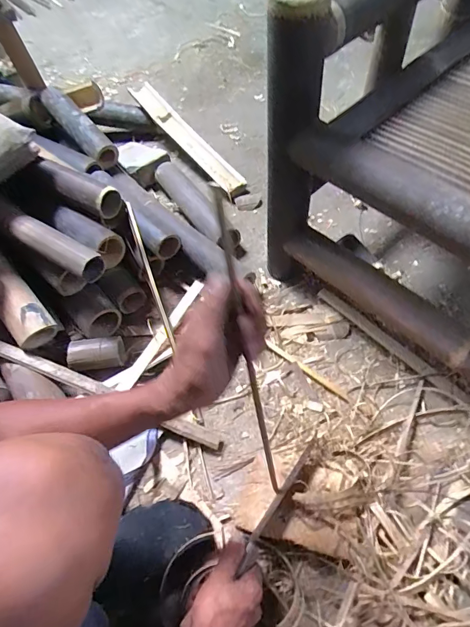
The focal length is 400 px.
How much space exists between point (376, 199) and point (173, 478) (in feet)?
1.691

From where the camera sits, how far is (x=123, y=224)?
75.7 cm

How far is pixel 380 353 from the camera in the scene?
746 millimetres

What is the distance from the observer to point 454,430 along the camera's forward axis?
67.0 cm

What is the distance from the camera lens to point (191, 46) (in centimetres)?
143.4

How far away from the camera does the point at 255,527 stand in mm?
564

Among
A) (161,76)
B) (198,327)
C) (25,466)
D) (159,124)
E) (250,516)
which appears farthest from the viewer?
(161,76)

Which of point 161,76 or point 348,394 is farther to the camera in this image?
point 161,76

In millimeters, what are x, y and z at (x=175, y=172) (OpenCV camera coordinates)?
(-151, -359, 1026)

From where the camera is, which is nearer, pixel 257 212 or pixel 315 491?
pixel 315 491

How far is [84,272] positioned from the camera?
0.636 m

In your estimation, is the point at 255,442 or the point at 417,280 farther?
the point at 417,280

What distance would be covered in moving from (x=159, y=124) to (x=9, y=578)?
1.094m

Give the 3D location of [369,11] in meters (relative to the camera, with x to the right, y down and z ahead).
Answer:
(0.177, -0.396, 0.528)

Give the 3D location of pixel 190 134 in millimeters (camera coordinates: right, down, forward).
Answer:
(-117, -475, 1069)

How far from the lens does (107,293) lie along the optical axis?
0.796m

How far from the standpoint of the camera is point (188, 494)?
63.0cm

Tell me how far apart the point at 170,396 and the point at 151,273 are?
19.03 inches

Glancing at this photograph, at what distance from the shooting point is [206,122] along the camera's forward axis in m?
1.238

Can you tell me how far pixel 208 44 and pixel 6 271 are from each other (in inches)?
45.22

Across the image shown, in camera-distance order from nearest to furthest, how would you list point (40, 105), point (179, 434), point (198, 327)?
point (198, 327)
point (179, 434)
point (40, 105)

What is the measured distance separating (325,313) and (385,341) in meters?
0.124

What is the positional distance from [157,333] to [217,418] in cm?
19.7
